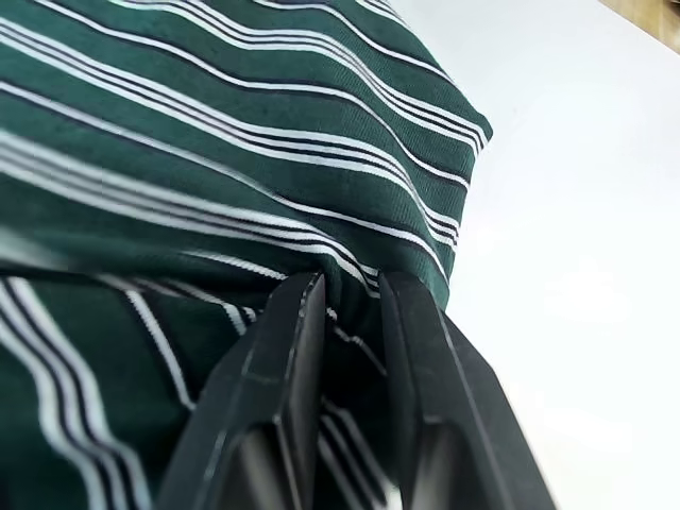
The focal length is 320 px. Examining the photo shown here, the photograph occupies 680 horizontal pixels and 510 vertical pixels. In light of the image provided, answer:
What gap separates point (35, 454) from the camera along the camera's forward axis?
71 mm

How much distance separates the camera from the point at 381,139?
0.105 m

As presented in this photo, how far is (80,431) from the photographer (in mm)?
73

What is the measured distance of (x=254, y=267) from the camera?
8.7 cm

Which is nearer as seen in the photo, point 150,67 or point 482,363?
point 482,363

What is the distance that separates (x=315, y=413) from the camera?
0.070 m

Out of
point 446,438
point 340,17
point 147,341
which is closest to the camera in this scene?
point 446,438

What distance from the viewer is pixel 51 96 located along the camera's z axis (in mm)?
88

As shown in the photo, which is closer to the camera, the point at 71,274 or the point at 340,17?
the point at 71,274

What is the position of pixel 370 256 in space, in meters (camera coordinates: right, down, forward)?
(0.009, -0.005, 0.095)

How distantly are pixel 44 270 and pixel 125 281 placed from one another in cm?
2.1

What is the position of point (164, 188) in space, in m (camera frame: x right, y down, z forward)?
(-0.046, -0.022, 0.084)

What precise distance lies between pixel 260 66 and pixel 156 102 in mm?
36

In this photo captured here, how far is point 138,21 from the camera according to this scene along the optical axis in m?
0.100

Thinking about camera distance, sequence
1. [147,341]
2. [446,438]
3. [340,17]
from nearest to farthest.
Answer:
[446,438] < [147,341] < [340,17]

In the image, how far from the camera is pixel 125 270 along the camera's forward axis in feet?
0.263

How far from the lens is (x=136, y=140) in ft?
0.287

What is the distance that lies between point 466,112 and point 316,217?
0.077 meters

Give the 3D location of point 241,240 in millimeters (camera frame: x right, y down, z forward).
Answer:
(-27, -9, 86)

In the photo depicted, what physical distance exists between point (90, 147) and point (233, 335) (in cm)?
6.2

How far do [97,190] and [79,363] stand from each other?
4.3 cm

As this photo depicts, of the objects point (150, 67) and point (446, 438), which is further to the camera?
point (150, 67)
